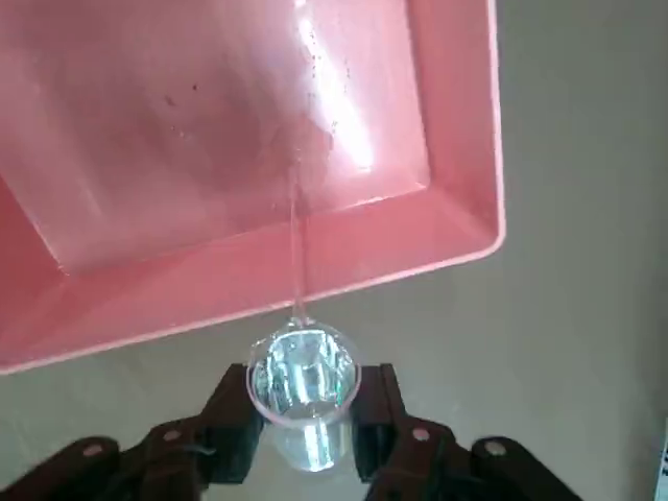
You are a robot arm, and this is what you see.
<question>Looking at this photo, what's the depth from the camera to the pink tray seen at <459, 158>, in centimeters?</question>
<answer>Approx. 25.1 cm.</answer>
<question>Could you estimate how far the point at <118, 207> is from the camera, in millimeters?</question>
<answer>Approx. 299 mm.</answer>
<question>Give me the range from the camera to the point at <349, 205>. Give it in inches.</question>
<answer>Approx. 12.5 in.</answer>
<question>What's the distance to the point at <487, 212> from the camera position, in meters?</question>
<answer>Approx. 0.232 m.</answer>
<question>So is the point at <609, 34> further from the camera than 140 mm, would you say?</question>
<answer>Yes.</answer>
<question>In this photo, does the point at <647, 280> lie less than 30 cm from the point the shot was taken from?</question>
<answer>No.</answer>
